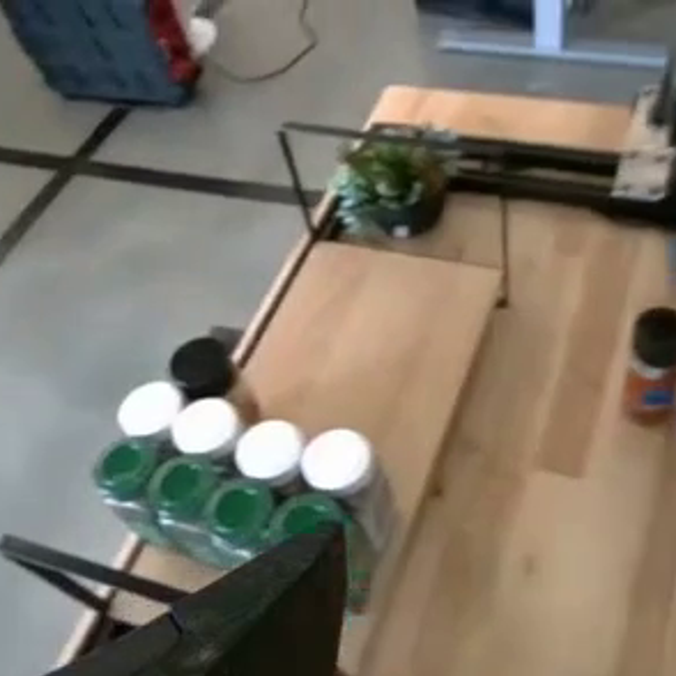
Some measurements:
Is the white-topped jar at (272,444)'s width bigger than 2.1 cm? Reply YES or NO.
YES
I want to know how far the plant at (389,180) is from the camera. Answer in a sentence.
In camera coordinates, the plant at (389,180) has a depth of 74.0 cm.
How far is the white-topped jar at (272,444) from where the picture was taken? Answer in a sentence.
Judging by eye, the white-topped jar at (272,444) is 49.0 cm from the camera.
